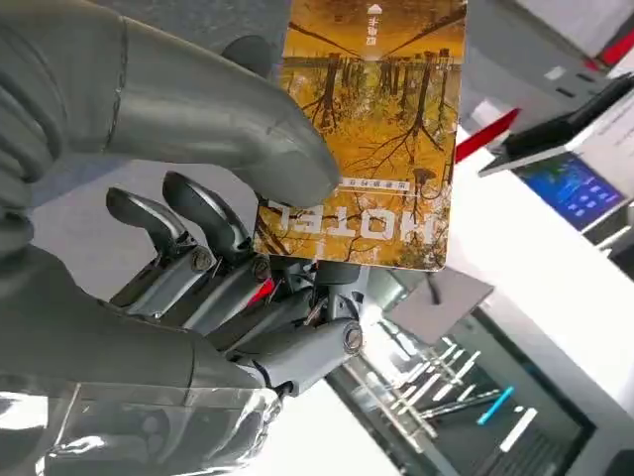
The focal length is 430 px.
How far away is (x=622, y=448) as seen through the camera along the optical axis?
332.7cm

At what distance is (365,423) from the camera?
315.8 cm

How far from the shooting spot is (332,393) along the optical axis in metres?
3.175

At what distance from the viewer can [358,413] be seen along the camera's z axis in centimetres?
318.4

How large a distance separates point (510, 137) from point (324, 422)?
2.459 meters

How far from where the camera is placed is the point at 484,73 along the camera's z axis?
1.254 meters

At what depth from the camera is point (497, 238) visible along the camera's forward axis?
142.75 inches

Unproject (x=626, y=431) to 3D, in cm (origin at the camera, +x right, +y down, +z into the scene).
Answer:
(239.6, 150.2, 321.2)

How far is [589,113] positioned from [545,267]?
2.817m

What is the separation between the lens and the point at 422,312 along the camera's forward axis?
4.669 feet

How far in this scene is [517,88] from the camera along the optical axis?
1.201 m

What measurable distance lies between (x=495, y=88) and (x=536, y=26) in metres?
0.674

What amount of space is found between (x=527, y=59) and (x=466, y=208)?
2.623 metres

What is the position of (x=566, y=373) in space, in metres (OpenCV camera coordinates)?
(2.016, 1.096, 3.384)

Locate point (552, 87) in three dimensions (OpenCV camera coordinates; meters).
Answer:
(0.649, -0.415, 1.162)

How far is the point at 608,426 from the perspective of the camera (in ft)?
10.919
